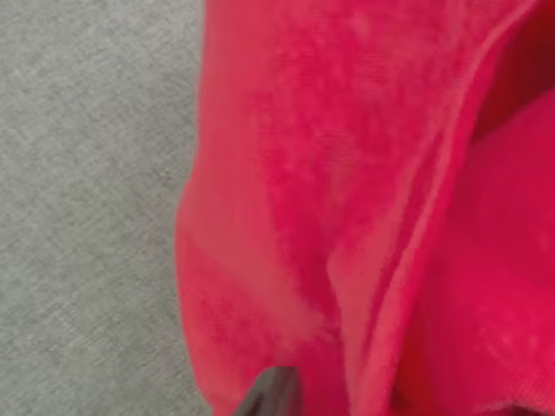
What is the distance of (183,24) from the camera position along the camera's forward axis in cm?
22.0

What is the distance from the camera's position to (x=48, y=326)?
185 millimetres

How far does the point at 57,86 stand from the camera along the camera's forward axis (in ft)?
0.703

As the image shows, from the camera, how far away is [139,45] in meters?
0.218

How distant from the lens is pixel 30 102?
213 mm

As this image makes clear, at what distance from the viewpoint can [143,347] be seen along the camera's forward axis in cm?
18.1

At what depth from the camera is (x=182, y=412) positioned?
0.174 metres
